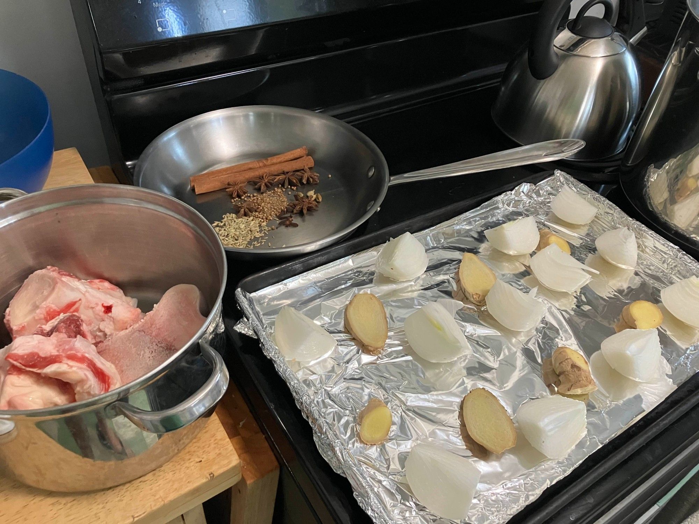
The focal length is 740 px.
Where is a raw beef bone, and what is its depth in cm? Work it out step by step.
Location: (69, 299)
Edges: (10, 300), (139, 310)
Size in the image = √((139 - 10)² + (310 - 300)²) = 129 px
Real size ≈ 10.1 cm
Distance = focal length · real size / size in the image = 740 · 10.1 / 129 = 57.9 cm
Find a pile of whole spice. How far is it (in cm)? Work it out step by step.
Location: (265, 195)
Edges: (213, 225), (316, 173)
Size in the image = √((316 - 213)² + (225 - 173)²) = 115 px
Real size ≈ 12.2 cm
Distance = focal length · real size / size in the image = 740 · 12.2 / 115 = 78.5 cm
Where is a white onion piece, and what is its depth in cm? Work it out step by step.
Location: (435, 334)
Edges: (411, 313), (461, 355)
Size in the image = √((461 - 411)² + (355 - 313)²) = 65 px
Real size ≈ 5.6 cm
Distance = focal length · real size / size in the image = 740 · 5.6 / 65 = 63.8 cm
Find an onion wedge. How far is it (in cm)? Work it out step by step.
Location: (553, 424)
Edges: (516, 420), (586, 428)
Size in the image = √((586 - 516)² + (428 - 420)²) = 70 px
Real size ≈ 5.5 cm
Distance = focal length · real size / size in the image = 740 · 5.5 / 70 = 58.1 cm
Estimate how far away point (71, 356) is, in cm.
51.8
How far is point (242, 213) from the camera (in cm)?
76.2
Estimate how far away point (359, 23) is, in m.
0.805
